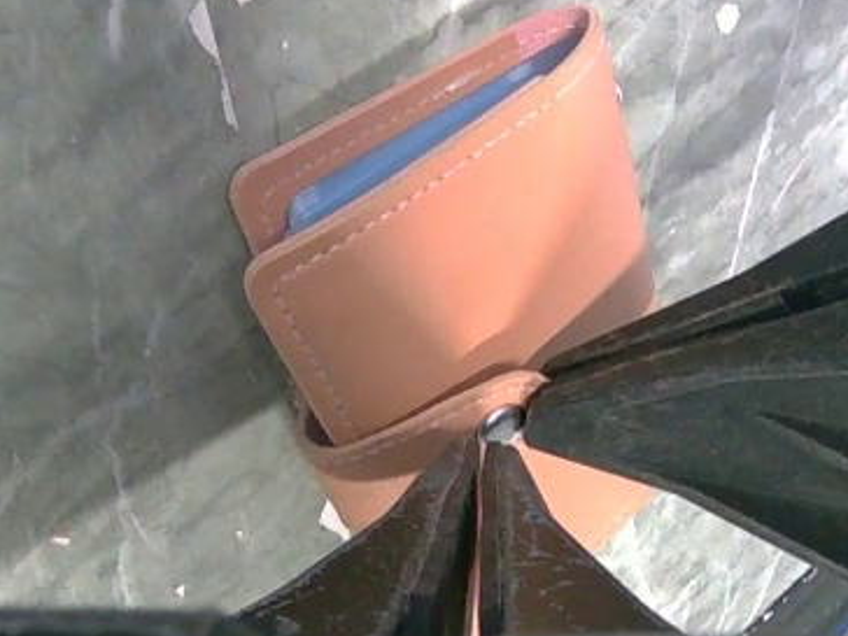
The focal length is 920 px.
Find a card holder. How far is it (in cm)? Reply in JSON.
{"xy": [450, 264], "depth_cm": 14.4}
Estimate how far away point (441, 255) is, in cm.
14.3
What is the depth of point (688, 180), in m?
0.212
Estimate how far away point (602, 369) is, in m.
0.148
